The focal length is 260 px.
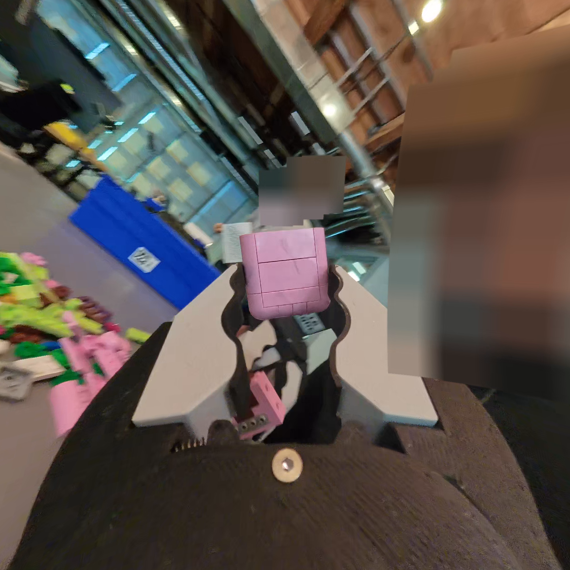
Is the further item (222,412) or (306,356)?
(306,356)

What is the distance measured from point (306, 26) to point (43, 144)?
125.71 inches

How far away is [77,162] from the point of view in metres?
4.119

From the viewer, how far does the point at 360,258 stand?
155.35 inches

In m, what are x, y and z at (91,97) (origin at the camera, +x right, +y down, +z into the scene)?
(-3.123, -3.026, 4.307)

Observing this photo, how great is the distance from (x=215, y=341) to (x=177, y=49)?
5.538 m

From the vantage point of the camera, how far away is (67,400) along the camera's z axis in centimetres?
14.3

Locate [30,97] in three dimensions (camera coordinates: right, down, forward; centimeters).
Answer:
(-150.4, -110.7, 159.1)

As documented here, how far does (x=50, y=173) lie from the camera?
11.377 feet

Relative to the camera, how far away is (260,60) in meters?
3.487

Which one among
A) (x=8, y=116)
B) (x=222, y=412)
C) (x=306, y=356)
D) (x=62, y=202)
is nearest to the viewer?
(x=222, y=412)

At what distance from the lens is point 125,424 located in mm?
61

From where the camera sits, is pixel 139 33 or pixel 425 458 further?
pixel 139 33

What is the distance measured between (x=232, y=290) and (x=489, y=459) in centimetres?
9.5

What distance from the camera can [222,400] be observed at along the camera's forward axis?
0.067m

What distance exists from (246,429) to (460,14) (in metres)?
3.119

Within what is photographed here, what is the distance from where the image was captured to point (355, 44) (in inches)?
105.91

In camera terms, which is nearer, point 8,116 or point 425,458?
point 425,458

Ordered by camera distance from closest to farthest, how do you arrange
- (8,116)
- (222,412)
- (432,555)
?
(432,555), (222,412), (8,116)

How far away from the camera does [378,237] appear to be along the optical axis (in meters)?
3.773

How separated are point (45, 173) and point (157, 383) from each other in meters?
4.643

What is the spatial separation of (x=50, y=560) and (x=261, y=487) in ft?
0.116

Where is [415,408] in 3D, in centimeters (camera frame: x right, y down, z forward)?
(3.3, 3.1, 6.3)
